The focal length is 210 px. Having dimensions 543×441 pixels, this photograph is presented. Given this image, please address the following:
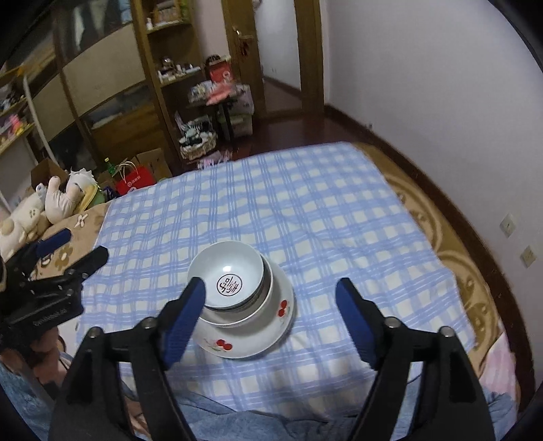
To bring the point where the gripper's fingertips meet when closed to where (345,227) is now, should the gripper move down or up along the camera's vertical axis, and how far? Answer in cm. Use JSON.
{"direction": "up", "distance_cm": 3.1}

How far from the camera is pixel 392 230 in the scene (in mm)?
394

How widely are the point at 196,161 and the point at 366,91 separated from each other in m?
1.469

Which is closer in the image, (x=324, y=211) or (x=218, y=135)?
(x=324, y=211)

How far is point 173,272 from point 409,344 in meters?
0.431

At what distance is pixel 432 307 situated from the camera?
273 mm

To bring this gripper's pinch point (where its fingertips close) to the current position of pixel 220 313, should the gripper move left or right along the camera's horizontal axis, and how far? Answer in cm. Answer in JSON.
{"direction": "left", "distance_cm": 7.0}

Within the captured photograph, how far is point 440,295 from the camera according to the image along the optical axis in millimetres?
283

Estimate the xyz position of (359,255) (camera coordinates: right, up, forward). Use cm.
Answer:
(16.6, -5.7, 36.6)

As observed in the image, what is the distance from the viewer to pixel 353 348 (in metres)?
0.267

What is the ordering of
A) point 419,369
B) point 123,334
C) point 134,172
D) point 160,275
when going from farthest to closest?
1. point 134,172
2. point 160,275
3. point 419,369
4. point 123,334

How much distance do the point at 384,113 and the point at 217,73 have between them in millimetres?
1402

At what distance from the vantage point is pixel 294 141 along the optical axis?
165.3cm

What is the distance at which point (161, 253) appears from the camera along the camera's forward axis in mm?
434

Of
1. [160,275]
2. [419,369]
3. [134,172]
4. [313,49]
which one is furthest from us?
[313,49]

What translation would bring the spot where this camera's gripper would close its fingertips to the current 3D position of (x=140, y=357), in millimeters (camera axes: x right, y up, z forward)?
(-48, -11, -77)

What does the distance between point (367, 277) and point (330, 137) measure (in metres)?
1.641

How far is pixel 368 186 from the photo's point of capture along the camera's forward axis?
489 millimetres

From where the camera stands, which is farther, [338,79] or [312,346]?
[338,79]

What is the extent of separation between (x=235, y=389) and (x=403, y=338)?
0.304m

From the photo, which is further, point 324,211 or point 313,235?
point 324,211

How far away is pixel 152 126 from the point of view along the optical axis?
124.5cm

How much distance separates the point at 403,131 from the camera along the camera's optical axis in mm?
1145

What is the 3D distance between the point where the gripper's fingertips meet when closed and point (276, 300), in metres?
0.214

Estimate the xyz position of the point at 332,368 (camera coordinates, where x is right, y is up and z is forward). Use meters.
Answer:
(0.093, -0.215, 0.250)

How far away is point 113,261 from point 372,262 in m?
0.615

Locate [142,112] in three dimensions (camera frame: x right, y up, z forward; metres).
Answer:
(-0.942, 0.825, 1.151)
